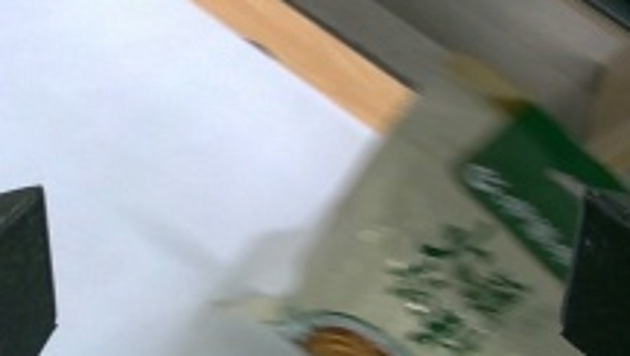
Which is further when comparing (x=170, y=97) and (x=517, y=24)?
(x=517, y=24)

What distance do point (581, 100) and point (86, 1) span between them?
163.8cm

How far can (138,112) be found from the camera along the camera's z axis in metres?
0.359

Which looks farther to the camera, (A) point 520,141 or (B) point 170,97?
(B) point 170,97

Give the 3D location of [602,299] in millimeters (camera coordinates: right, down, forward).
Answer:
(40, 17, 93)

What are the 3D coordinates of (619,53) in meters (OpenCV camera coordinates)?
(0.868, -0.356, 1.899)

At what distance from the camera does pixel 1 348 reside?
78 millimetres

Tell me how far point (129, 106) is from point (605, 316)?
1.017 feet

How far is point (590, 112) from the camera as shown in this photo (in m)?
1.767

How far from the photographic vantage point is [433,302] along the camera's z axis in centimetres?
26.1

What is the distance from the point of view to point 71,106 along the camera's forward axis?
1.119ft

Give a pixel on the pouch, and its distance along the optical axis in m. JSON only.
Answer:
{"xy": [412, 310], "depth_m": 0.262}

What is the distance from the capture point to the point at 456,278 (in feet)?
0.845

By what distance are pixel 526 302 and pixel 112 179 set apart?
207mm

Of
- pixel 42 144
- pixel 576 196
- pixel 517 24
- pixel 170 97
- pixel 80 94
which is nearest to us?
pixel 576 196

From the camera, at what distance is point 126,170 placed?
1.092 feet

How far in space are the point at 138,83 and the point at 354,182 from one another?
174mm

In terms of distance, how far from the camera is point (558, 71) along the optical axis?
5.974 ft
